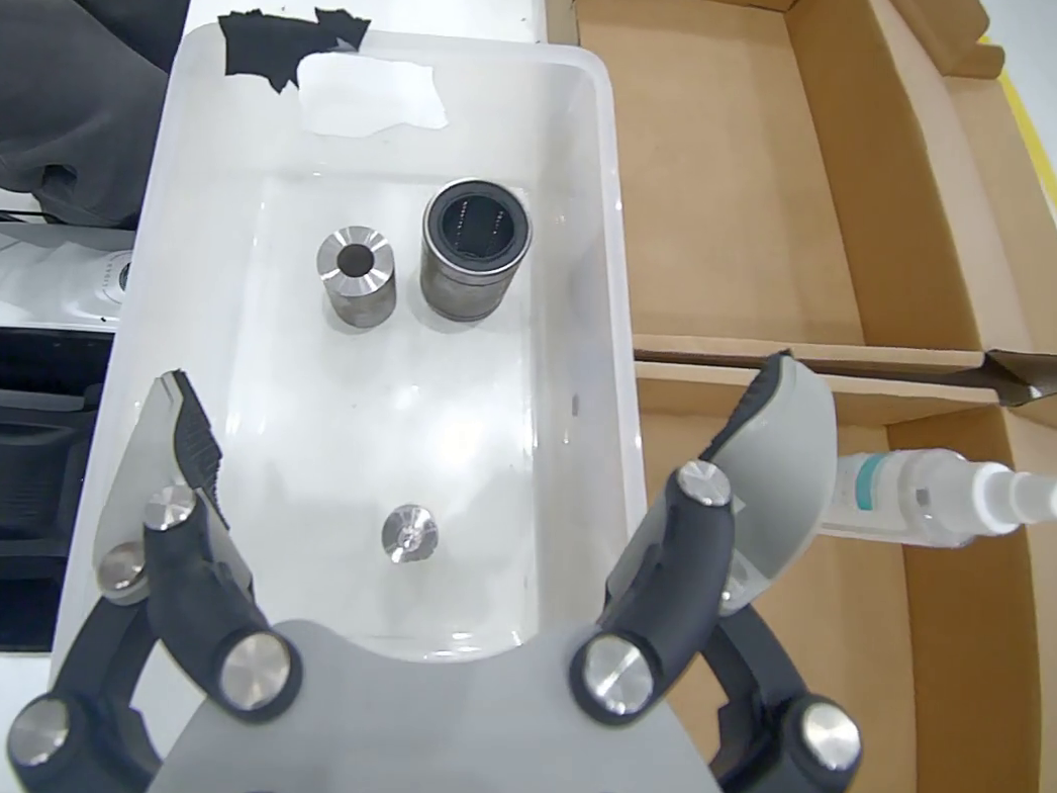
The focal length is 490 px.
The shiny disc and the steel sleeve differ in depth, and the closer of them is the shiny disc.
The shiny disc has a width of 2.5 cm.
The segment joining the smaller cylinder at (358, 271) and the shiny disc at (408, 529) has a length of 12.8 cm.
